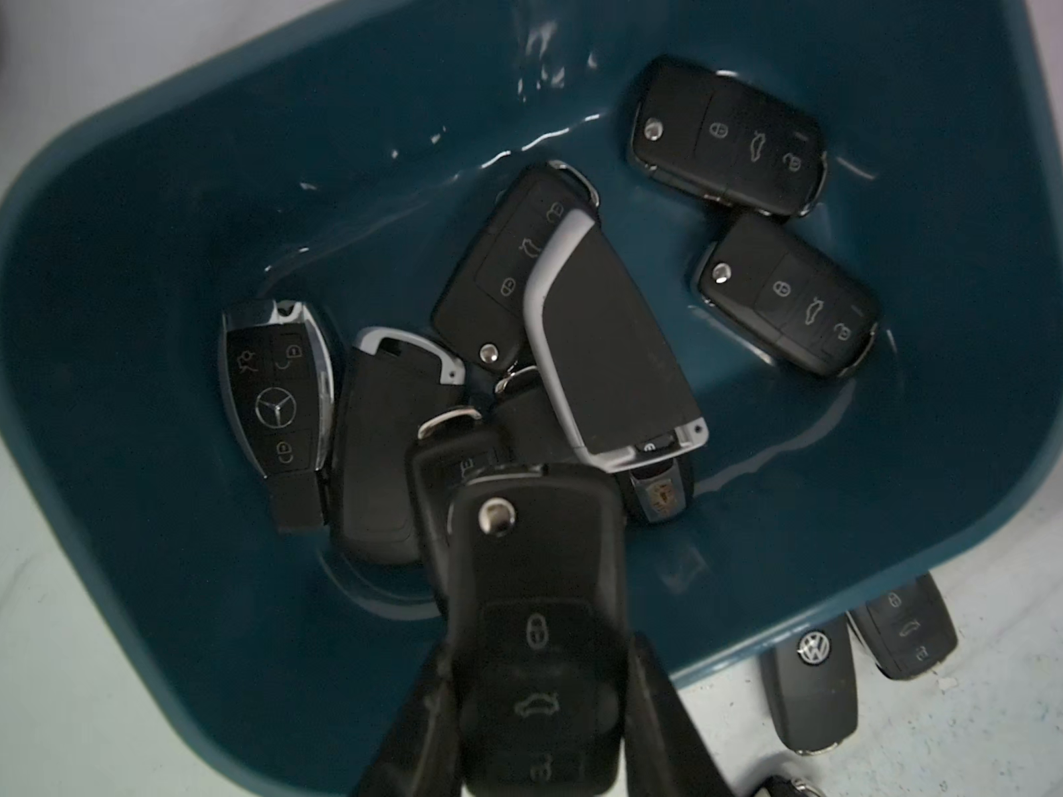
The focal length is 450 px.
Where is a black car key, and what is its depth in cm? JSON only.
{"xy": [720, 139], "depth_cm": 14.1}
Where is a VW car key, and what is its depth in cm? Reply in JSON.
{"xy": [476, 319], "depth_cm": 14.2}
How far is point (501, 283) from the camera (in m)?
0.14
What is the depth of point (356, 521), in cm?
14.8
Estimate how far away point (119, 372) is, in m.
0.11
